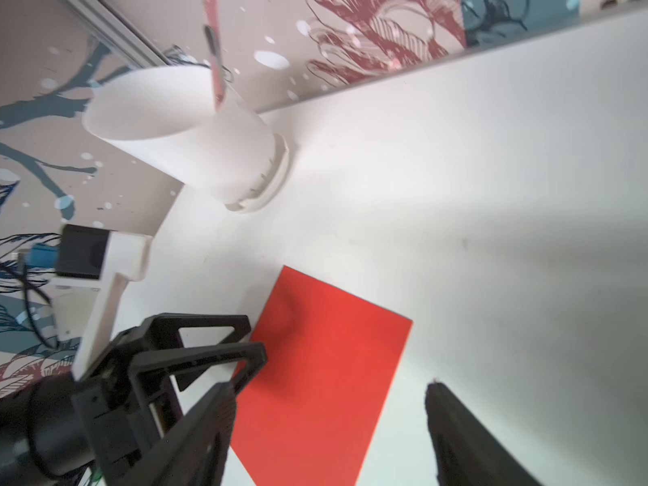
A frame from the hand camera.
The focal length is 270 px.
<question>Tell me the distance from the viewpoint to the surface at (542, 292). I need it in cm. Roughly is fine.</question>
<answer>It's roughly 15 cm from the lens.</answer>
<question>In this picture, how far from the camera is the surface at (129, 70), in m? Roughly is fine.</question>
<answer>It's 0.54 m away.</answer>
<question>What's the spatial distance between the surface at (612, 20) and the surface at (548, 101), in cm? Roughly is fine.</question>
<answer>Around 7 cm.</answer>
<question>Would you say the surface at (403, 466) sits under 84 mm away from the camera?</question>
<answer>No</answer>
